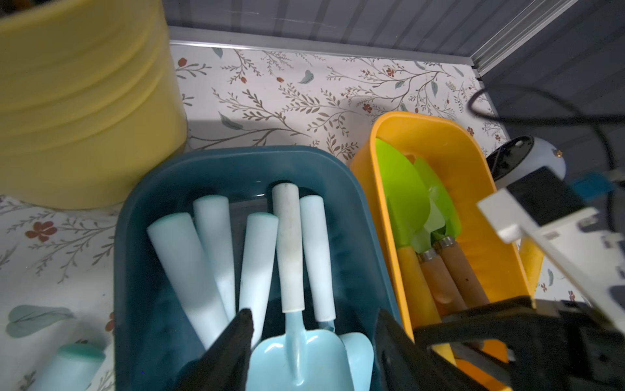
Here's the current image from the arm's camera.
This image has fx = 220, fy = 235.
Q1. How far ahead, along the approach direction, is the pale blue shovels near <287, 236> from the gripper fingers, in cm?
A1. I'd say 8.2 centimetres.

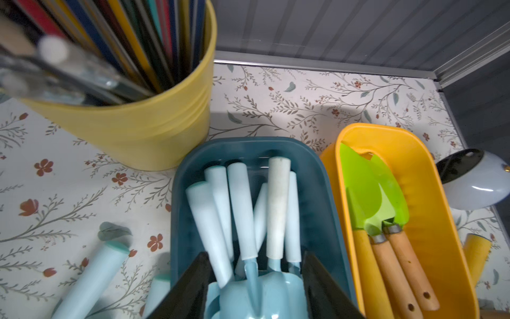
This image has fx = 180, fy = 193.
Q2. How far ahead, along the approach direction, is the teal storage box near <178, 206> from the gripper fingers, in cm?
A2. I'd say 6.1 centimetres.

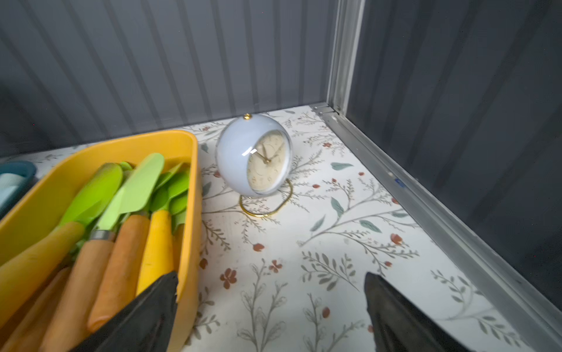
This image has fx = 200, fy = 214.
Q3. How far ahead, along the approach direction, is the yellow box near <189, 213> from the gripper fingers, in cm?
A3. I'd say 7.1 centimetres.

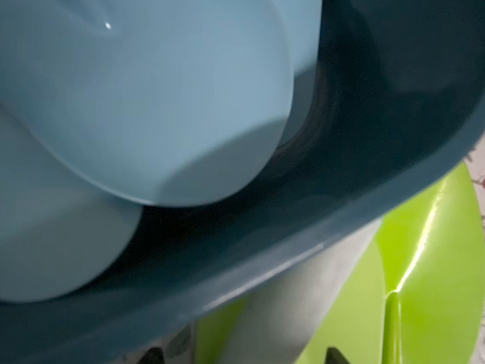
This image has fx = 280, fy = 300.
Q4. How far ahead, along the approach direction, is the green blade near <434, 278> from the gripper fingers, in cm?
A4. I'd say 3.4 centimetres.

